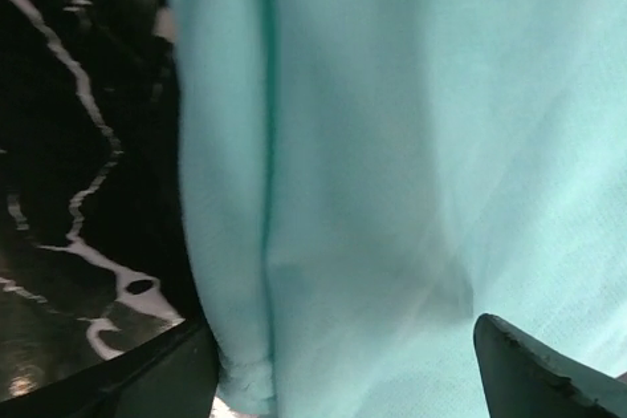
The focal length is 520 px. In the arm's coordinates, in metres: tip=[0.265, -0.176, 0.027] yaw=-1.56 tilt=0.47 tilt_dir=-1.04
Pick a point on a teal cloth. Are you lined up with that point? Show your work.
Teal cloth: pixel (442, 132)
Going straight down, the gripper lands at: (348, 326)
Gap right in the picture ≈ 0.025 m
Gap up in the picture ≈ 0.055 m
Picture right, in the arm's axes = (cos(yaw), sin(yaw)) = (cos(-1.56), sin(-1.56)) = (0.011, -1.000)
Picture up, in the arm's axes = (-sin(yaw), cos(yaw)) = (1.000, 0.011)
Move = gap right × picture right + gap up × picture up = 0.025 × (0.011, -1.000) + 0.055 × (1.000, 0.011) = (0.055, -0.024) m
Target = tip + move = (0.265, -0.176) + (0.055, -0.024) = (0.320, -0.200) m
Distance to move = √(0.055² + (-0.024)²) = 0.060 m
Lined up (within 0.02 m)? 0.060 ≥ 0.02, so no
